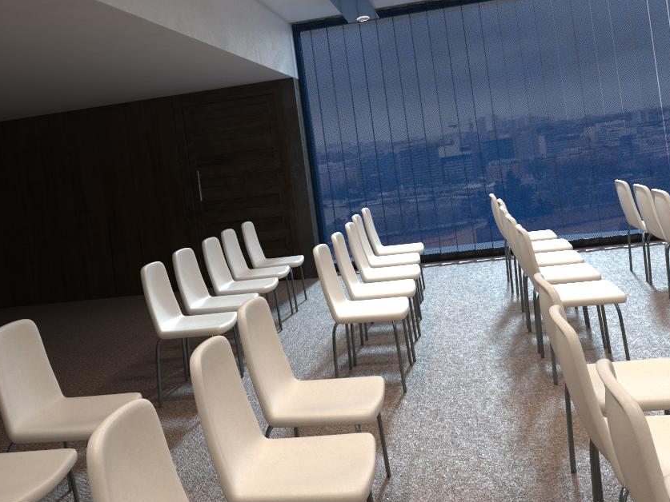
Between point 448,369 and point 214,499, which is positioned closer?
point 214,499

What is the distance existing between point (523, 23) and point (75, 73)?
5084 mm

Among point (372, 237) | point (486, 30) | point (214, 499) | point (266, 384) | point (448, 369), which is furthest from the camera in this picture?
point (486, 30)

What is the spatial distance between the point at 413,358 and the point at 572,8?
5.07m

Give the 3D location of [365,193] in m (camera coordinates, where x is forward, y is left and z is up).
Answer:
(8.60, -0.37, 0.71)

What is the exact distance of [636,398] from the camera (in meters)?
2.68

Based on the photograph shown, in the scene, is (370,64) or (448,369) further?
(370,64)

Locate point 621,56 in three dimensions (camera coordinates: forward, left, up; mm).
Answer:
(7906, -3282, 2223)

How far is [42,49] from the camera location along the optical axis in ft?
15.3

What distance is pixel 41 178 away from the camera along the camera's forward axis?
9.01m

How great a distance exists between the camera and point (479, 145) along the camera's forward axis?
8.30 m

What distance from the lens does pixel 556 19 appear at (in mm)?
7931

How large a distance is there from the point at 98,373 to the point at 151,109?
13.3 feet

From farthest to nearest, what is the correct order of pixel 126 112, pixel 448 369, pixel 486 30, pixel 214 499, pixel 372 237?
pixel 126 112 → pixel 486 30 → pixel 372 237 → pixel 448 369 → pixel 214 499

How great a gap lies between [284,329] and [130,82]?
9.66 ft

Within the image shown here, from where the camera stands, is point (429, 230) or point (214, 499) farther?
point (429, 230)

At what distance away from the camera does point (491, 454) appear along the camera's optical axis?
11.4ft

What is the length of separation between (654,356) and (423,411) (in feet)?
5.05

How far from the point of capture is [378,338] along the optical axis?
567cm

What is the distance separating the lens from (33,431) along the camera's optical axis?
3110 millimetres

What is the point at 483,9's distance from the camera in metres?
8.04

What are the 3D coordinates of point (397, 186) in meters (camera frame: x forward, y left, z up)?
(8.52, -0.76, 0.78)

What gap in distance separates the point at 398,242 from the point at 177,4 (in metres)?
4.68
